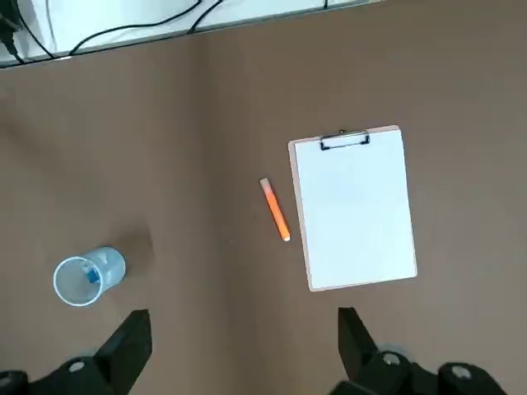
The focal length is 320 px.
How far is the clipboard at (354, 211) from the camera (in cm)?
64.4
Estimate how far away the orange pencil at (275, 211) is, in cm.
65.0
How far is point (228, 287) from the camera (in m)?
0.654
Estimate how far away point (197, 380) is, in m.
0.666
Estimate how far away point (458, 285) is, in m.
0.642
